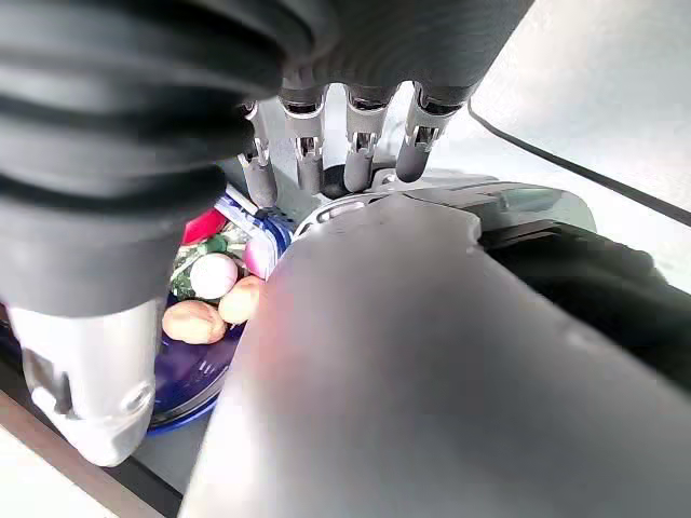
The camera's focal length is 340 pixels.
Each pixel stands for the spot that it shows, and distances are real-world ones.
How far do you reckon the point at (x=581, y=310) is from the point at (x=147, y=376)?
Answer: About 4.2 inches.
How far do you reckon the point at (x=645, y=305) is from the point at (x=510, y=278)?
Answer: About 1.4 inches.
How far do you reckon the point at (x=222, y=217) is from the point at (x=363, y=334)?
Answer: About 19.1 inches.
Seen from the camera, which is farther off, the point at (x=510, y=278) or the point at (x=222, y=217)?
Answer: The point at (x=222, y=217) is farther.
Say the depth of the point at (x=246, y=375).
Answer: Roughly 3.4 inches.
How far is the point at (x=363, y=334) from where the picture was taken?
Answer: It's 3.4 inches away.
